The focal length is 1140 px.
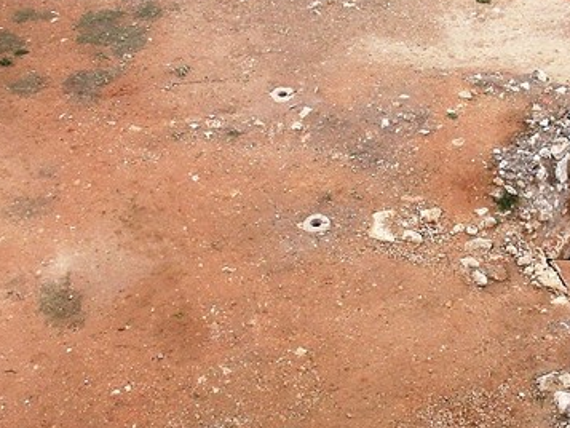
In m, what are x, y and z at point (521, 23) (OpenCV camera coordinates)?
(3.33, -2.69, 15.84)

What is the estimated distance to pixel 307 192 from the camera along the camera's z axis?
13481mm

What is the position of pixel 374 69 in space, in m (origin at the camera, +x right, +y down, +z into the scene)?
(1.20, -1.93, 15.20)

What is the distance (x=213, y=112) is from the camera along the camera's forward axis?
583 inches

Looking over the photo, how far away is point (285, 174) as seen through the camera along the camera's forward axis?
13758mm

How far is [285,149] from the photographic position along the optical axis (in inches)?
556

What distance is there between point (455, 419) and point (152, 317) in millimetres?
3401

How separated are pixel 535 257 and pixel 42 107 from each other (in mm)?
6781

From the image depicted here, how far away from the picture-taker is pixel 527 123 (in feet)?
45.7

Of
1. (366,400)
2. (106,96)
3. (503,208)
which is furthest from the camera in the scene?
(106,96)

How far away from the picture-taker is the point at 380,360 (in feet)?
37.2

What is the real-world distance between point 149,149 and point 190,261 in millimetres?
2193

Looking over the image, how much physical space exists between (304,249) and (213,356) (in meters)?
1.77

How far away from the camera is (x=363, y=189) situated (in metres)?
13.4

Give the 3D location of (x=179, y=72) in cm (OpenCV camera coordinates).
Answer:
(-142, -191, 1558)

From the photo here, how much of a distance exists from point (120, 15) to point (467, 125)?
5.76 m

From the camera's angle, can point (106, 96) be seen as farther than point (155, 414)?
Yes

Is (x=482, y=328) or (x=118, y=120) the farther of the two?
(x=118, y=120)

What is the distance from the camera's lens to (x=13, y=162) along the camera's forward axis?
47.0 ft

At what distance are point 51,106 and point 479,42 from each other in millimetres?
5806

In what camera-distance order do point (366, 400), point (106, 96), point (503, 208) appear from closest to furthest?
point (366, 400) → point (503, 208) → point (106, 96)

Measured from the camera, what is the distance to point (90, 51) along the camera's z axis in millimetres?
16165
